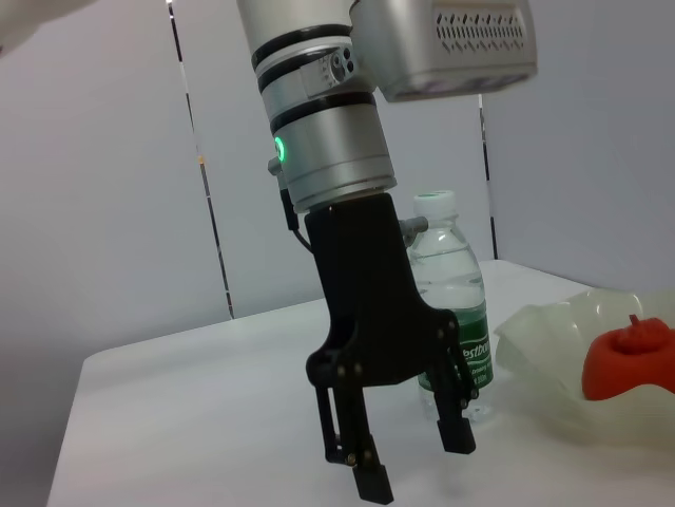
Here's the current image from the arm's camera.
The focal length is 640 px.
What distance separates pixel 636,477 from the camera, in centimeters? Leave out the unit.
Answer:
40.8
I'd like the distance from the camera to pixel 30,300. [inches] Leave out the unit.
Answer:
33.0
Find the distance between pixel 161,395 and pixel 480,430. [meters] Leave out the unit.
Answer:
0.337
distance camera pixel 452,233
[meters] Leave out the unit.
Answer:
0.490
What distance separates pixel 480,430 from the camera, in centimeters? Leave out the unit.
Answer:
49.4
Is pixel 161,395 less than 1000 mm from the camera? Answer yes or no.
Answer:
yes
